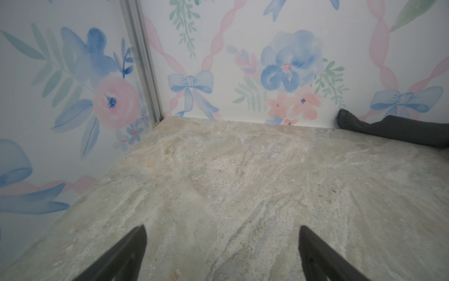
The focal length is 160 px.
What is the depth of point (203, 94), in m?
0.487
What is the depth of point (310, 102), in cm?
44.4
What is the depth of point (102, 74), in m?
0.346
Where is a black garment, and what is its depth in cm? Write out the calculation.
Position in the image: (396, 128)
Edge pixels: (391, 138), (395, 116)
Apparent size = sqrt((395 - 391)^2 + (138 - 116)^2) = 22 px
True size: about 5.1 cm
Distance from the camera = focal length * true size / apparent size = 160 * 5.1 / 22 = 37.1 cm
